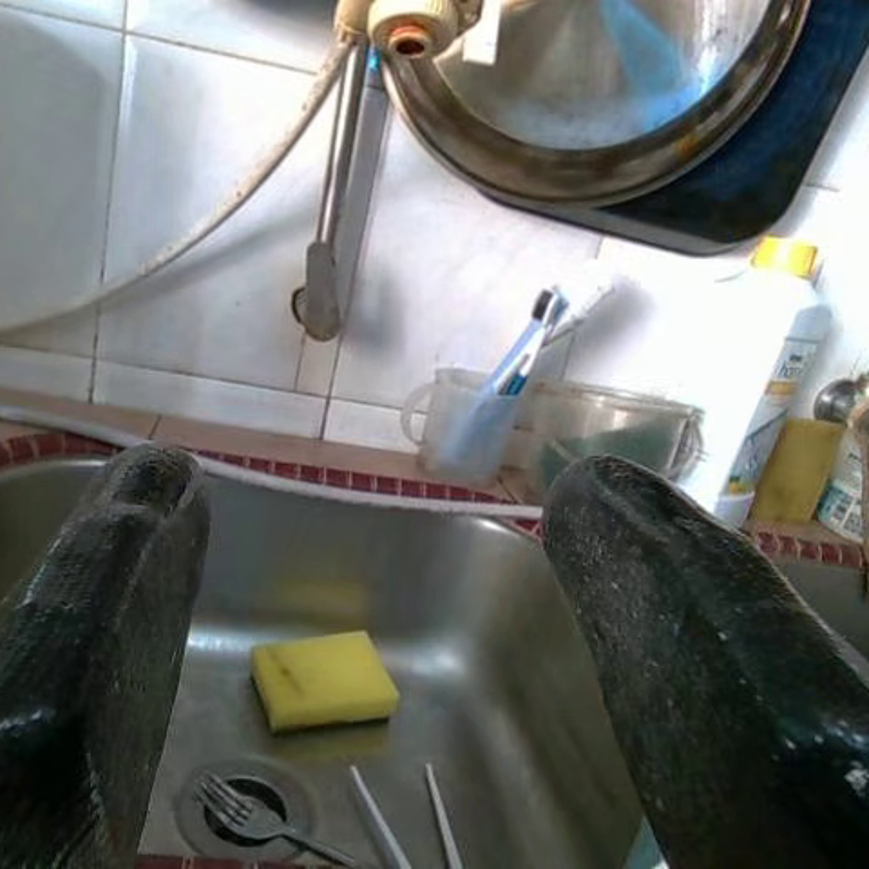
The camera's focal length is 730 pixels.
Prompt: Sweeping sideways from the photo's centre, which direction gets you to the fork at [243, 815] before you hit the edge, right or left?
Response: Left

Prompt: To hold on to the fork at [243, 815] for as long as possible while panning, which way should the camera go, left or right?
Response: Left

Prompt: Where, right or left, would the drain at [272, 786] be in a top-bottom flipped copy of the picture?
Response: Left

